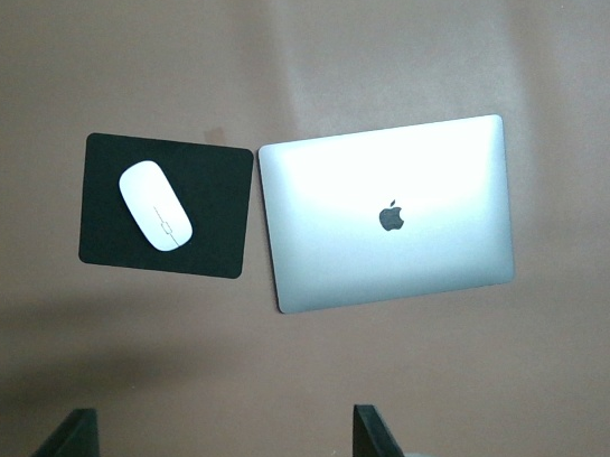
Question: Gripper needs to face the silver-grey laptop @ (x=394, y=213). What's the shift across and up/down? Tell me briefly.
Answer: 18.2cm to the right and 7.7cm up, then it's aligned.

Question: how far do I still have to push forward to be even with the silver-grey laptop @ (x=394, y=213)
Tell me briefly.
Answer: 38.2cm in the pointing direction.

